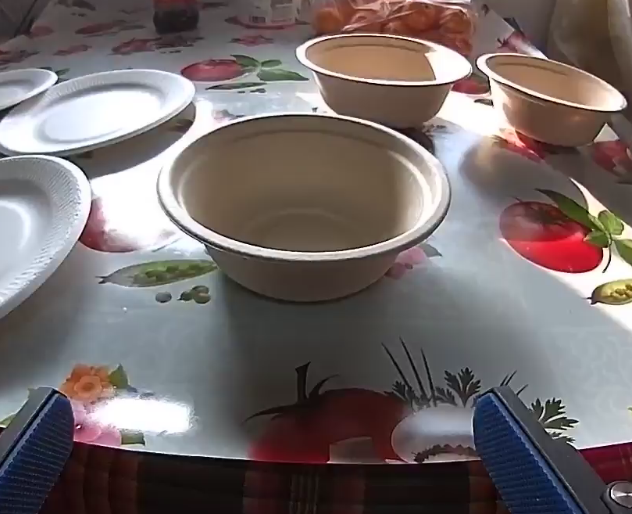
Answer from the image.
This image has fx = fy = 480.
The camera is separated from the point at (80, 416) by 15.8cm.
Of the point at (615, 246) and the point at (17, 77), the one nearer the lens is the point at (615, 246).
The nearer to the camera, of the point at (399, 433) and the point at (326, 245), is the point at (399, 433).
